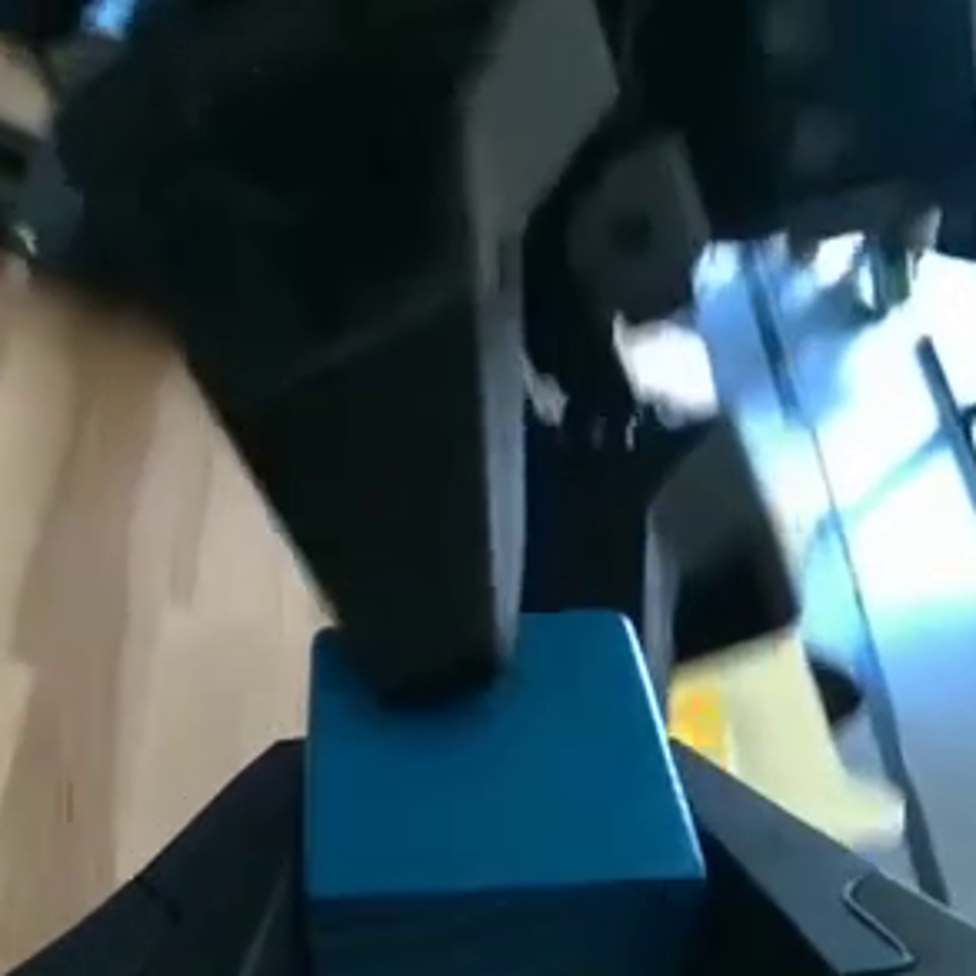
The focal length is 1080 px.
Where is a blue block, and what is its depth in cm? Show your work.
Position in the image: (497, 831)
Edge pixels: (308, 859), (698, 844)
Apparent size = sqrt((698 - 308)**2 + (859 - 844)**2) = 390 px
Actual size ~ 2.9 cm
Depth = focal length * actual size / apparent size = 1080 * 2.9 / 390 = 8.0 cm
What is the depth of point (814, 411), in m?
2.945
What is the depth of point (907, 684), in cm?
240.6
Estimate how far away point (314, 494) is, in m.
0.098
